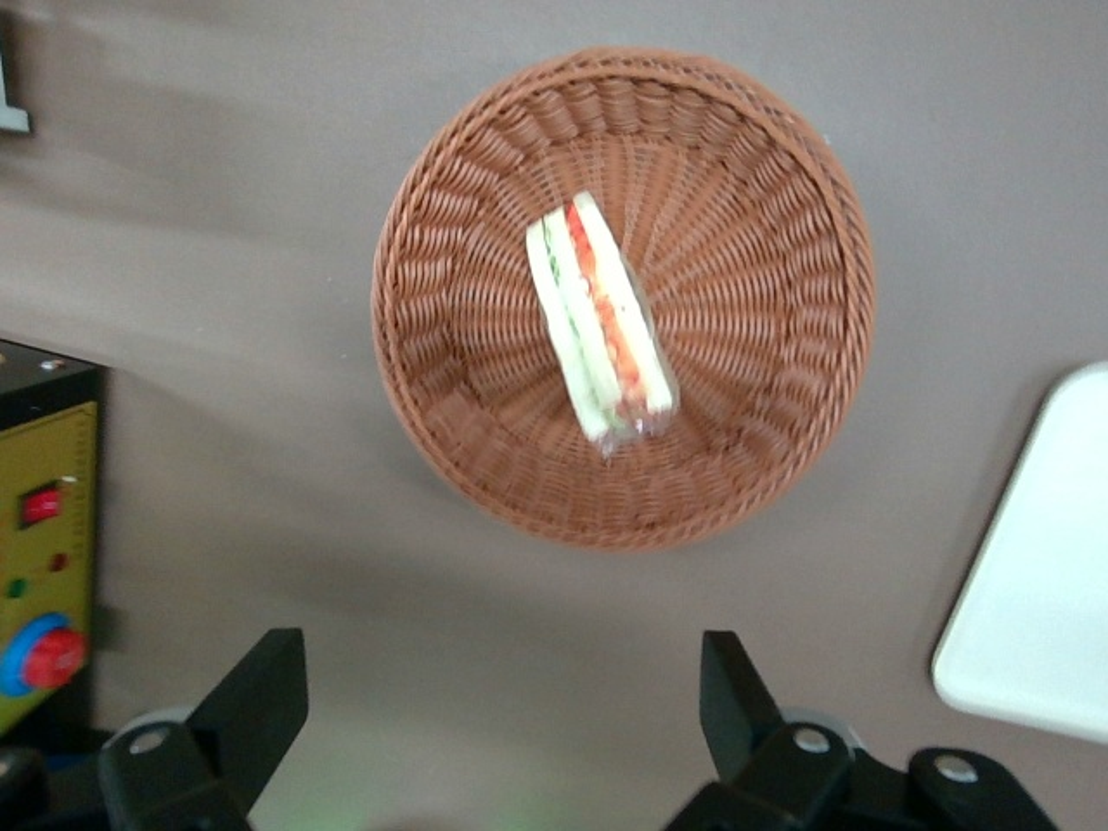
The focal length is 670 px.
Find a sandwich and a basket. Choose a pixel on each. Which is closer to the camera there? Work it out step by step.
Sandwich: at (601, 338), depth ~ 35.4 cm
Basket: at (470, 450), depth ~ 44.2 cm
Comparison: 35.4 < 44.2
Closer to the camera: sandwich
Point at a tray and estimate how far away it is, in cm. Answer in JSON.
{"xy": [1039, 606], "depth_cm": 48.1}
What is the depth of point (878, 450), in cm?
45.9
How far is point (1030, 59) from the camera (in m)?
0.387
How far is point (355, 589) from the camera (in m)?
0.520
